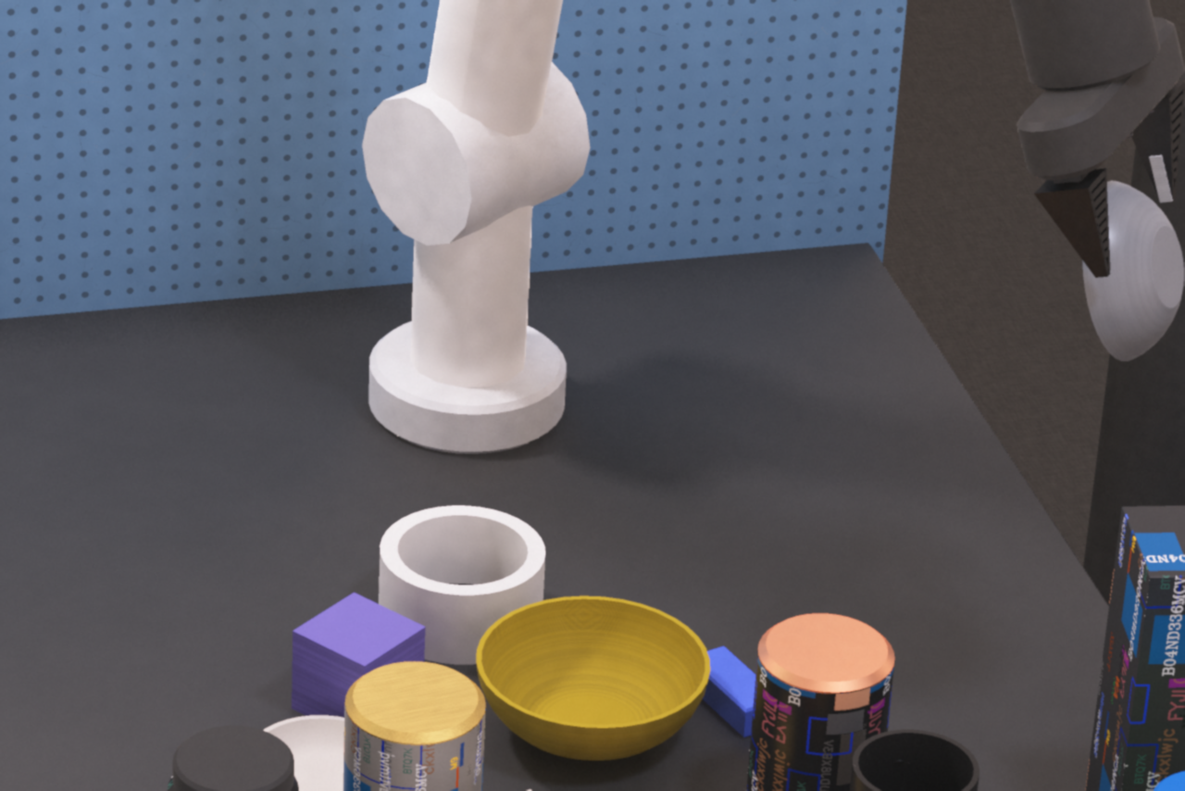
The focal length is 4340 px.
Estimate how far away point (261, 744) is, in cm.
225.3
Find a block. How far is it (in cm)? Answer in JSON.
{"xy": [348, 651], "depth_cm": 241.8}
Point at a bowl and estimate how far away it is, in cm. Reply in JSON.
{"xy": [1135, 275], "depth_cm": 228.5}
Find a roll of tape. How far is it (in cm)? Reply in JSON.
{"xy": [459, 558], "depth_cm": 257.1}
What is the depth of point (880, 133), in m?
2.931
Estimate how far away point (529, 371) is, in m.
2.730
